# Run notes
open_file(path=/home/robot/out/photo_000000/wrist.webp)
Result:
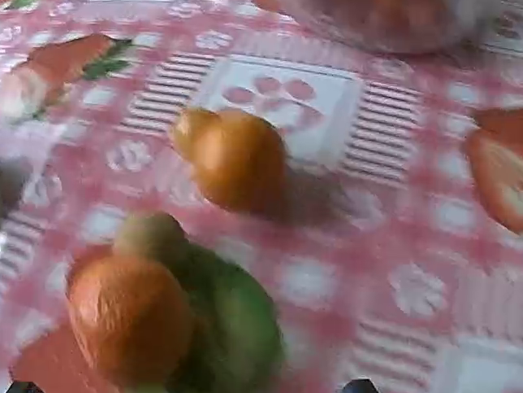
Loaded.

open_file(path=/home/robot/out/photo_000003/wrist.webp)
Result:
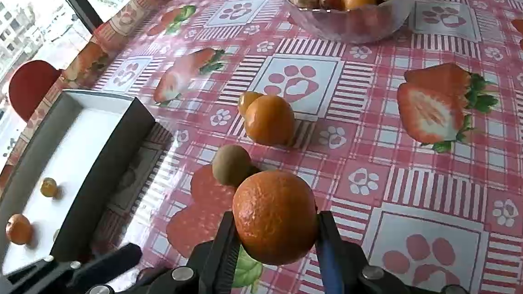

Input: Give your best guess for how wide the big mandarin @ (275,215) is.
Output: Roughly 31mm.
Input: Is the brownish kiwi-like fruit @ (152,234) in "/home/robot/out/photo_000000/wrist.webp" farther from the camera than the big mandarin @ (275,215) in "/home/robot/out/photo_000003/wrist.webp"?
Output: Yes.
